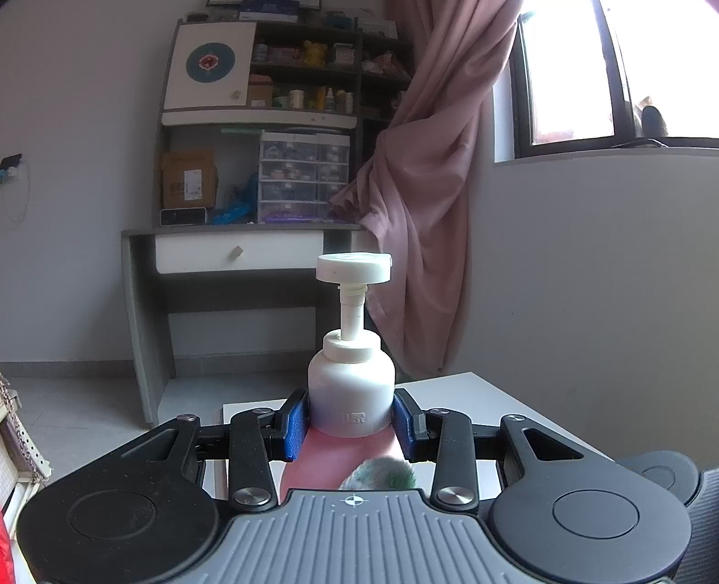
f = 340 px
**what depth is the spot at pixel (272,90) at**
About 146.5 cm

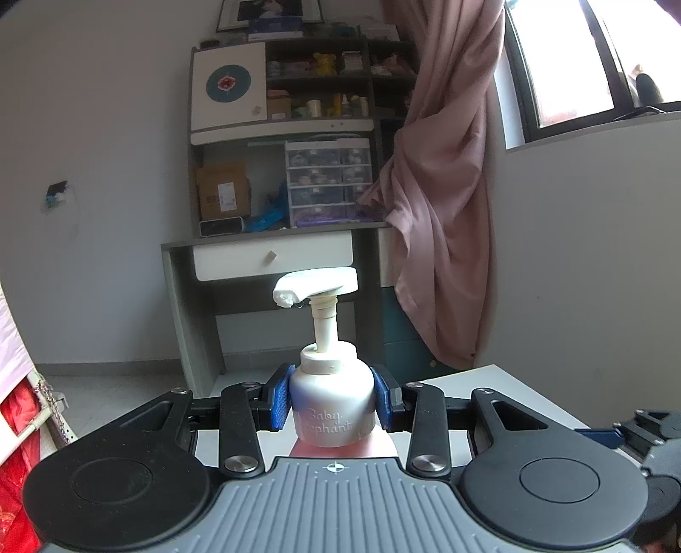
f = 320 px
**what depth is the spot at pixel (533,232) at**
About 93.9 cm

